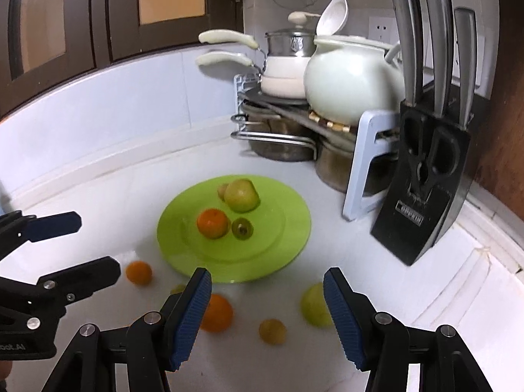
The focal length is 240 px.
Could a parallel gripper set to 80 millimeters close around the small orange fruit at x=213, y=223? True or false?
true
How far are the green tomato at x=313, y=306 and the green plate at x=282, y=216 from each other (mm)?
160 millimeters
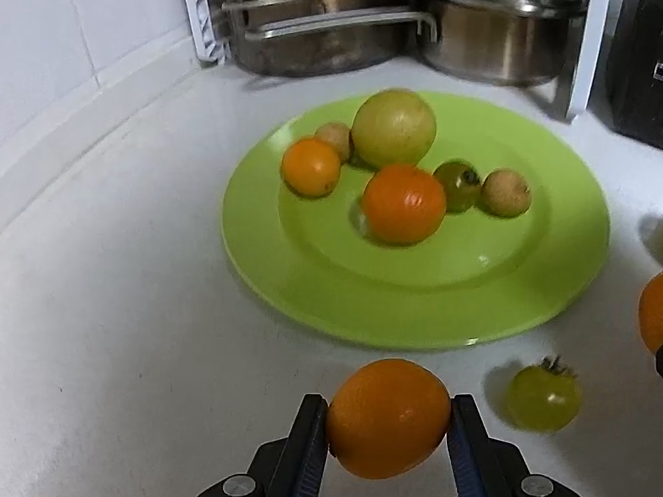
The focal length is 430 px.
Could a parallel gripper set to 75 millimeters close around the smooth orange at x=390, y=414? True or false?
true
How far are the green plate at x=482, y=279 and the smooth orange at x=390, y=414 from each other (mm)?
114 millimeters
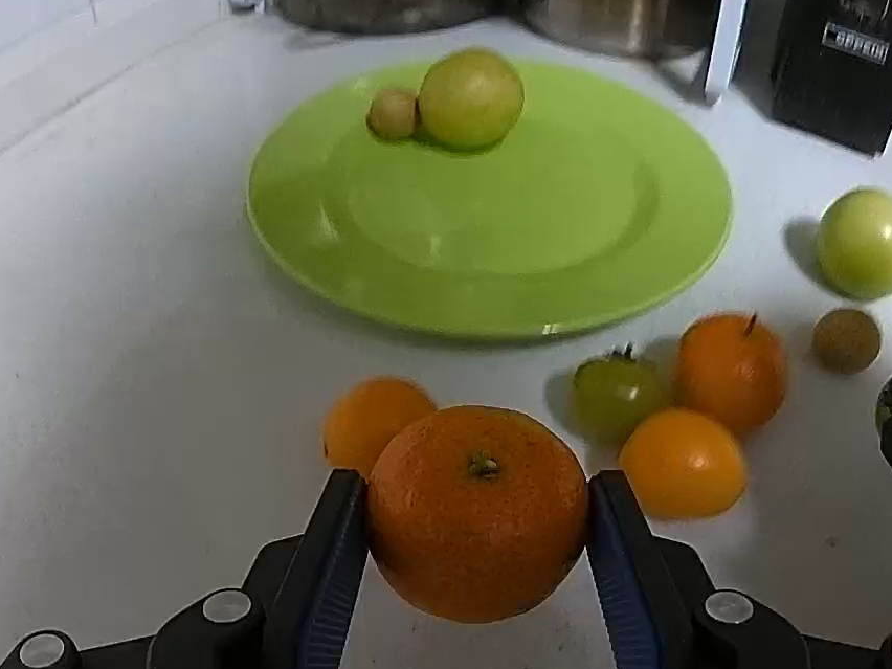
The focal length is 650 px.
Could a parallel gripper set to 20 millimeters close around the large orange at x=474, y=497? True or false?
false
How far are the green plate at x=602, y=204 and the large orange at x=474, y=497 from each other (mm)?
207 millimeters
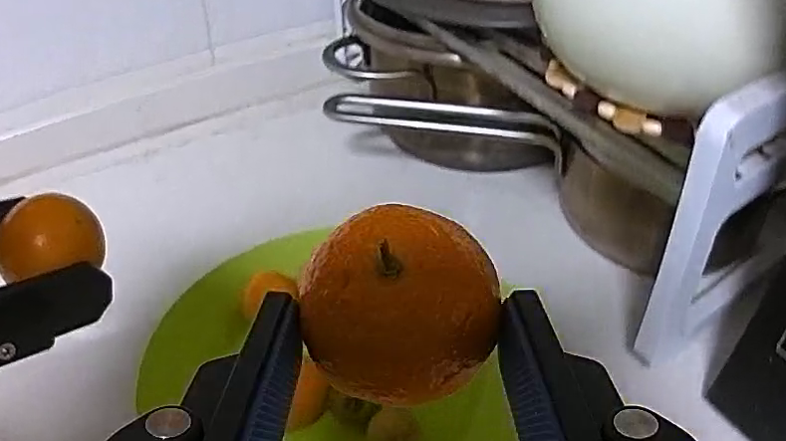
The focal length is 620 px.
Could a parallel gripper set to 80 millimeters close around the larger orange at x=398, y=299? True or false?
true
